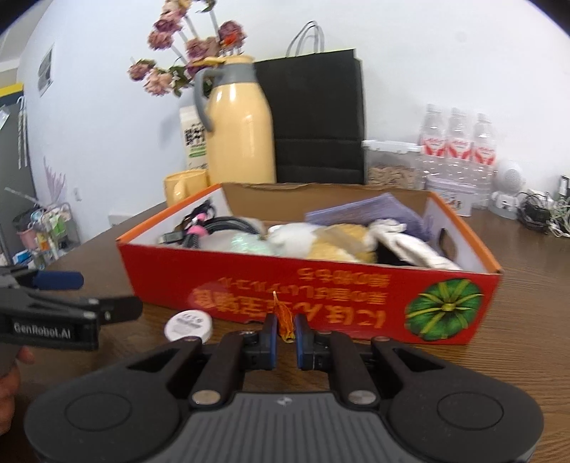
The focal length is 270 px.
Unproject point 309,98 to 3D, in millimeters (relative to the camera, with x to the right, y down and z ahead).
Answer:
(50, -341, 495)

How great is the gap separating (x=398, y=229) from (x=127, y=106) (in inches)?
43.92

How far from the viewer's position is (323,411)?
0.167ft

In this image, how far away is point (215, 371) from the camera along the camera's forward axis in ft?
0.219

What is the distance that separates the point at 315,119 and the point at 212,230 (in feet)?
1.234

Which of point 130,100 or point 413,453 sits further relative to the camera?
point 130,100

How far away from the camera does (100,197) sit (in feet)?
3.714

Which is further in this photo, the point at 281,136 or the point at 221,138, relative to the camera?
the point at 281,136

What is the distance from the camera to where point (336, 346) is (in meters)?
0.086

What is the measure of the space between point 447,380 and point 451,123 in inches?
24.59

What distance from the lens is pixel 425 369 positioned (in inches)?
2.70

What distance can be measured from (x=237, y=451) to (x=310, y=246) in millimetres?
216

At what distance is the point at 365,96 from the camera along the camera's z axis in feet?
1.748

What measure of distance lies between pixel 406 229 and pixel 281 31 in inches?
24.99

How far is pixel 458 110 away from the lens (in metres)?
0.440

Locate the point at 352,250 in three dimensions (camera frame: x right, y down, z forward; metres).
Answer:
(0.056, -0.005, 0.219)

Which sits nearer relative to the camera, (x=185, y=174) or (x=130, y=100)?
(x=185, y=174)

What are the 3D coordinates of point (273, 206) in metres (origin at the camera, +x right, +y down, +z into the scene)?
(-0.019, -0.078, 0.405)

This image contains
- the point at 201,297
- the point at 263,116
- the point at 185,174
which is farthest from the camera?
the point at 185,174

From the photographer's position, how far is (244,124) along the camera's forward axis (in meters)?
0.441

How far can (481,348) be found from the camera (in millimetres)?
169

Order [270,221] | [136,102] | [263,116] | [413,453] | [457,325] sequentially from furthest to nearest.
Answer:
1. [136,102]
2. [263,116]
3. [270,221]
4. [457,325]
5. [413,453]

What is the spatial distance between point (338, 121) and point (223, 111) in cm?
23.3
